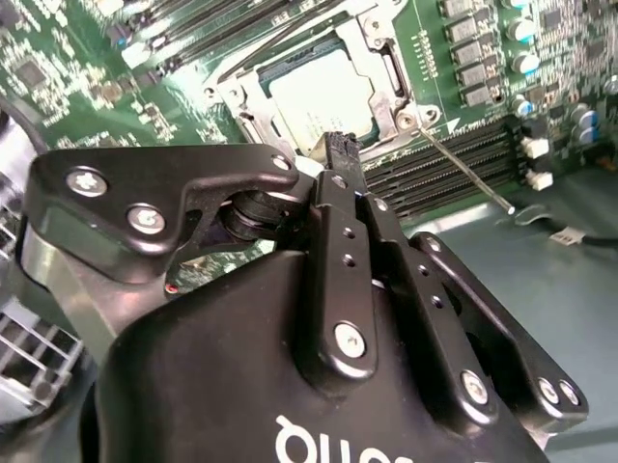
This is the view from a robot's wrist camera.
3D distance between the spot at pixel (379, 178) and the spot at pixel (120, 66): 14.0 cm
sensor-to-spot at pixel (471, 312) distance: 11.0 cm
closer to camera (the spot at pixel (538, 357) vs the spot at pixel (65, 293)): the spot at pixel (65, 293)
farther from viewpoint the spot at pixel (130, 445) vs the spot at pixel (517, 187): the spot at pixel (517, 187)
